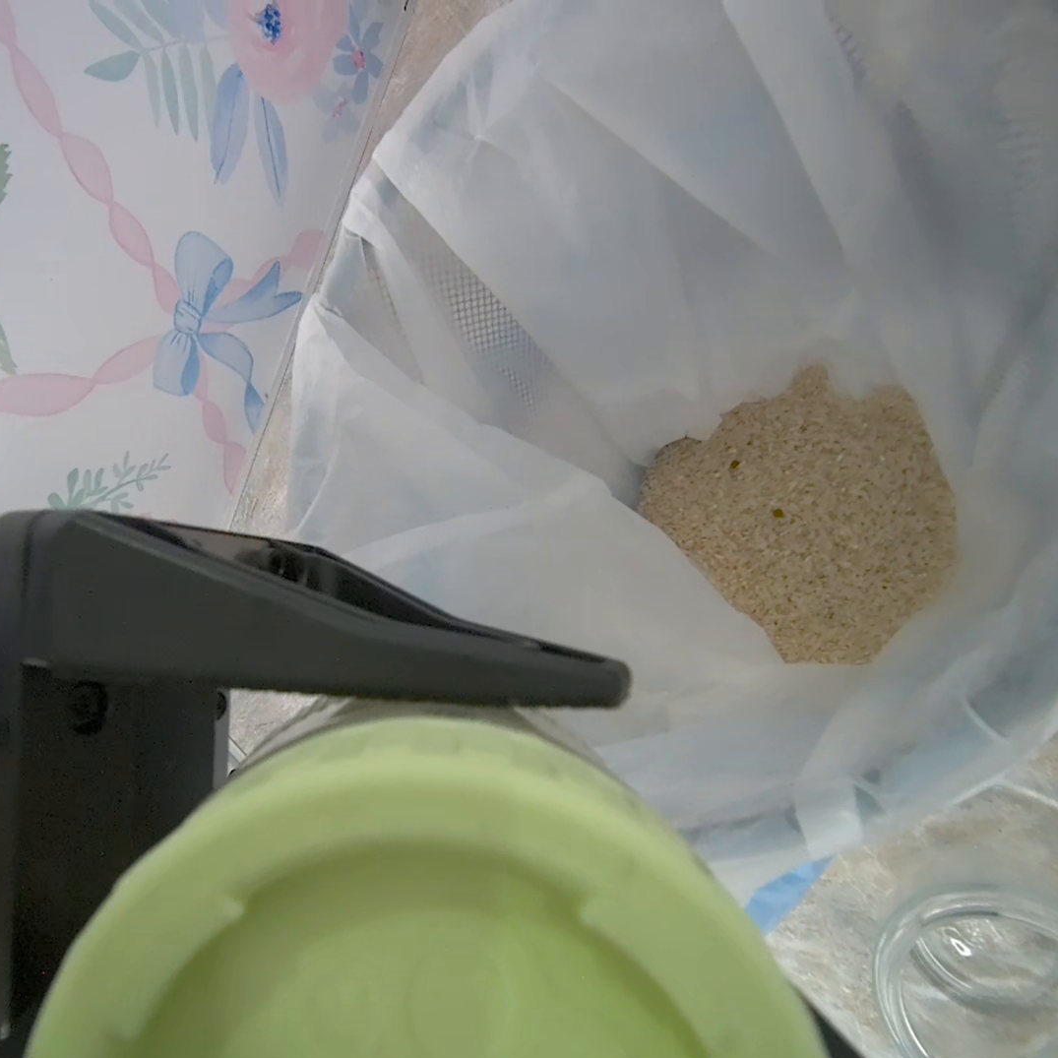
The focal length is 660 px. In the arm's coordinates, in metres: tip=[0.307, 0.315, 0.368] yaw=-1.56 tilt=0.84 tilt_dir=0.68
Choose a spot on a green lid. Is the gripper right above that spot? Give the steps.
Green lid: pixel (421, 982)
Spot straight below the gripper: (784, 774)
Gap right in the image ≈ 0.020 m (measured parallel to the ground, though from here the point appears left of the landing spot)
Gap up in the image ≈ 0.012 m (measured parallel to the ground, though from here the point appears below the landing spot)
Image right, in the arm's axes = (cos(yaw), sin(yaw)) = (cos(-1.56), sin(-1.56)) = (0.011, -1.000)
Image up, in the arm's axes = (-sin(yaw), cos(yaw)) = (1.000, 0.011)
Move = gap right × image right + gap up × image up = 0.020 × (0.011, -1.000) + 0.012 × (1.000, 0.011) = (0.012, -0.020) m
Target = tip + move = (0.307, 0.315) + (0.012, -0.020) = (0.319, 0.295) m
Distance to move = √(0.012² + (-0.020)²) = 0.023 m
Lined up (within 0.02 m)? 0.023 ≥ 0.02, so no
